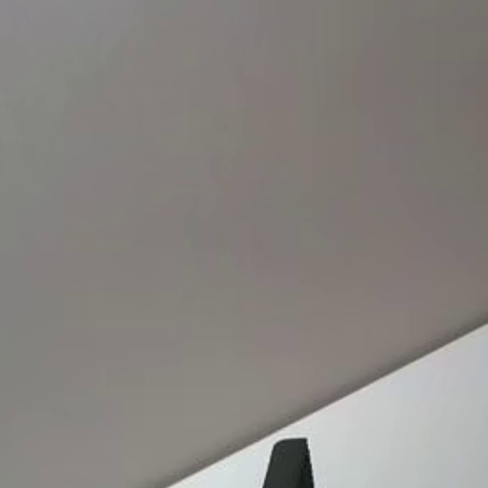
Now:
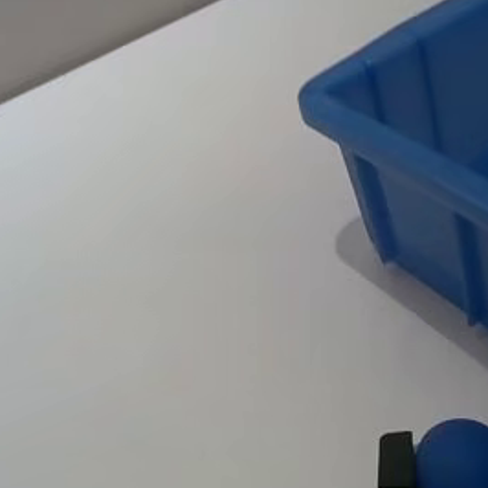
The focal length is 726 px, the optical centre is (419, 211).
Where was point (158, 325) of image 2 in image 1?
out of view
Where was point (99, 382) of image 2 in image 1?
out of view
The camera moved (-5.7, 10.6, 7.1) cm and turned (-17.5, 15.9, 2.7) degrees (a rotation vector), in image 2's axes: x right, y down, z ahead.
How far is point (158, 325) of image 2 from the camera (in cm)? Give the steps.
In image 1: out of view, so can't triangulate
Depth by eye ≈ 26.8 cm
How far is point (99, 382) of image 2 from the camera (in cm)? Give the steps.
In image 1: out of view, so can't triangulate
Depth by eye ≈ 25.2 cm
